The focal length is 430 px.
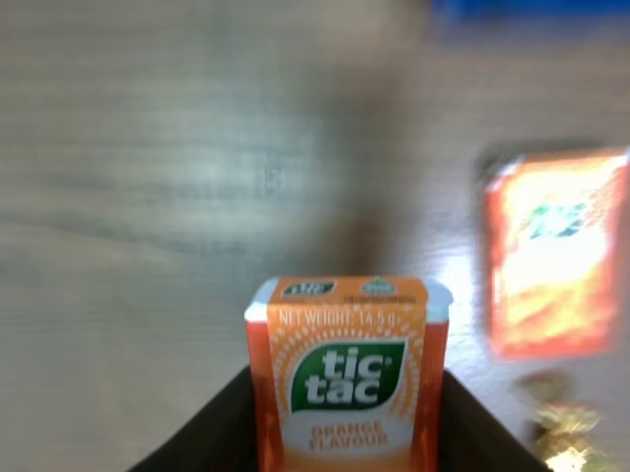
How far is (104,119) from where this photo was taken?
0.471ft

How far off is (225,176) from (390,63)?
0.07 m

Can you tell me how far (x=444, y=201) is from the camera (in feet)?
0.46

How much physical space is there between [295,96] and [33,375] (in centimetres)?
14.2

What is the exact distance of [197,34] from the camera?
13.6cm

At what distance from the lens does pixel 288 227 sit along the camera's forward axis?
145 mm

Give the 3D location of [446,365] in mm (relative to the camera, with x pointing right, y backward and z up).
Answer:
(47, -150, -46)

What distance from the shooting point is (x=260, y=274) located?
0.490 ft

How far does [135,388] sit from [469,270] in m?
0.13

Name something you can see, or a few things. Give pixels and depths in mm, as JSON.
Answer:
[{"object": "held orange mint box", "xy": [348, 380], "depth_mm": 66}]

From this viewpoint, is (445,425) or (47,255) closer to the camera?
(445,425)

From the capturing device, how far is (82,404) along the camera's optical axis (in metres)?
0.17

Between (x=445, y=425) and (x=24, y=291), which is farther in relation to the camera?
(x=24, y=291)

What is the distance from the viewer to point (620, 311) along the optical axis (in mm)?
140

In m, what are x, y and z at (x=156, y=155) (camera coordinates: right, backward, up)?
(-0.052, -0.144, 0.027)

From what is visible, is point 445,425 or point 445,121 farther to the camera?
point 445,121

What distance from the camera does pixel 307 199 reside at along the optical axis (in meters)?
0.14

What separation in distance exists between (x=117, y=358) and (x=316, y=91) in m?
0.12
